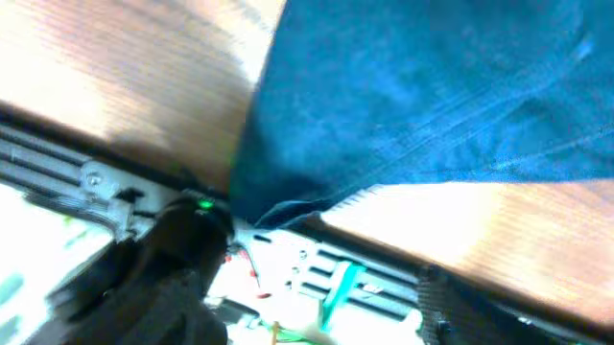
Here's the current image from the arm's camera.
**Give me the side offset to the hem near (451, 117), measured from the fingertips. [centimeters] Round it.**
It comes to 10 cm to the right.

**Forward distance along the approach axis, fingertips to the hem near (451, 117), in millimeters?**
I'd say 151 mm.

